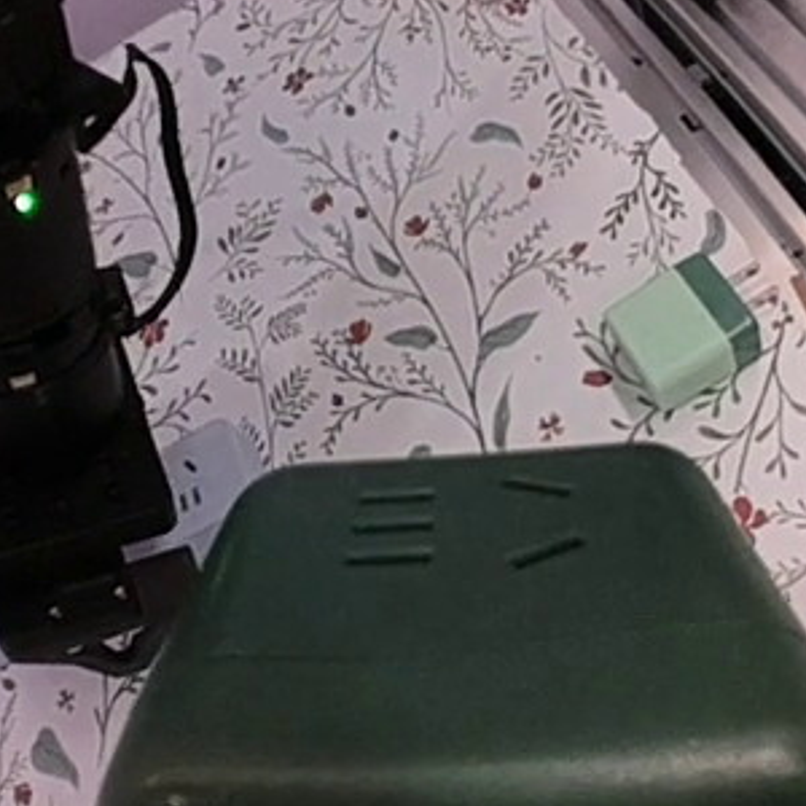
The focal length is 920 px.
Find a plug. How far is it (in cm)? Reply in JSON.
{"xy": [686, 334], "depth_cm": 31.6}
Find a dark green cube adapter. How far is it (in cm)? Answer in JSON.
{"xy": [490, 710], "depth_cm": 5.8}
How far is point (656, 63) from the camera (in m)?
0.441
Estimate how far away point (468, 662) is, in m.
0.064
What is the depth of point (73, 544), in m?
0.241
